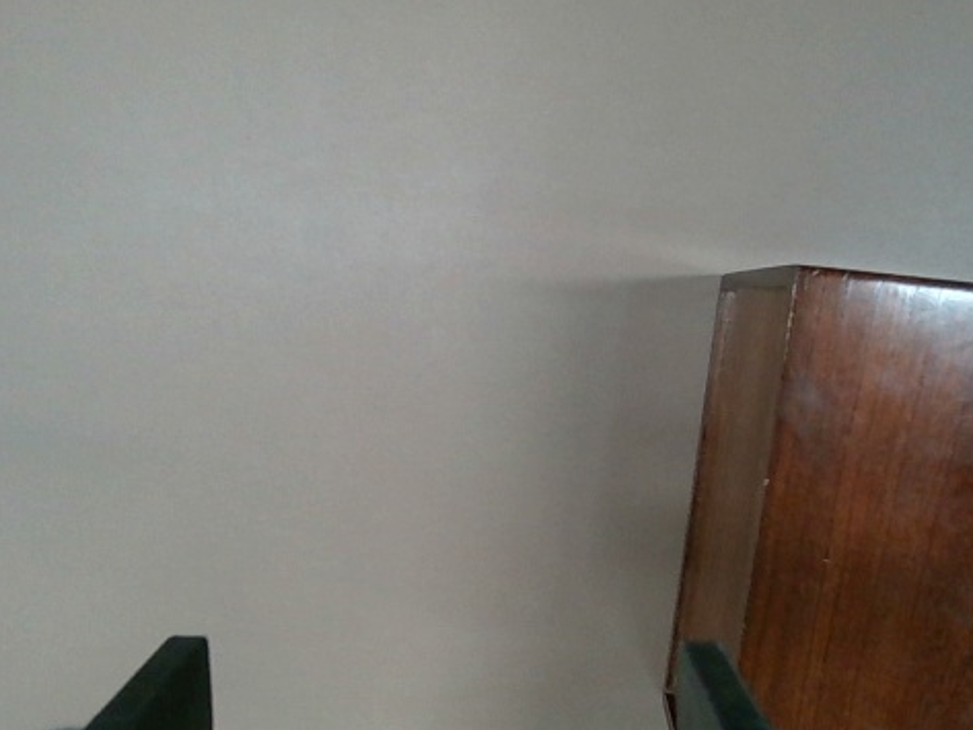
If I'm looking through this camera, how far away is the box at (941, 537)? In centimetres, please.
About 41.1 cm
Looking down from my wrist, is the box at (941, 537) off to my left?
No
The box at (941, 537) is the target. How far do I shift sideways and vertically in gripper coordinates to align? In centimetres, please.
Right: 24.2 cm and down: 4.1 cm
